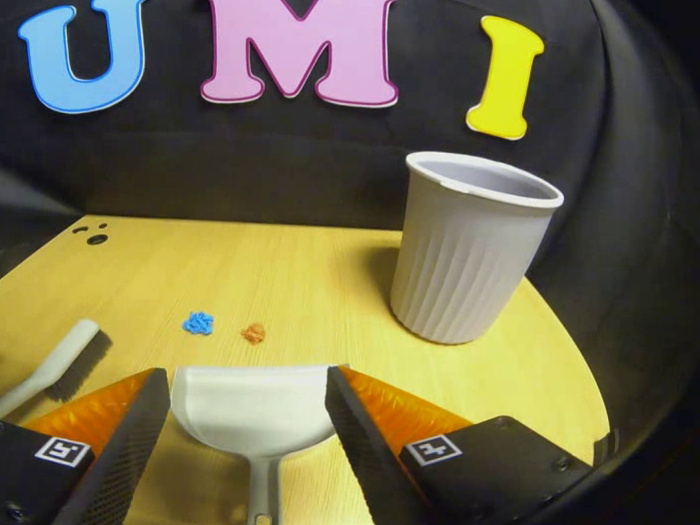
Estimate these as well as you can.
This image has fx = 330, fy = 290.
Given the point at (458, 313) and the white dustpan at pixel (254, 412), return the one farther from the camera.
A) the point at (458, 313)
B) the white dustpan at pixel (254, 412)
A) the point at (458, 313)
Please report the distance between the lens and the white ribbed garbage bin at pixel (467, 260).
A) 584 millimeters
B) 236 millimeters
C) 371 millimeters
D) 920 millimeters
C) 371 millimeters
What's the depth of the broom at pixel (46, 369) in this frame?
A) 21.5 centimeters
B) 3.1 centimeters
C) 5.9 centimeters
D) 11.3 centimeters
A) 21.5 centimeters
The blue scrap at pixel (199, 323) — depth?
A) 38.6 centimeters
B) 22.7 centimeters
A) 38.6 centimeters
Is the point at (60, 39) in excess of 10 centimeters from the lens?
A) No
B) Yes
B) Yes
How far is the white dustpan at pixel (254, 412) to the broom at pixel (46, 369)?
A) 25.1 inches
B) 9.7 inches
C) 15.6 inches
B) 9.7 inches
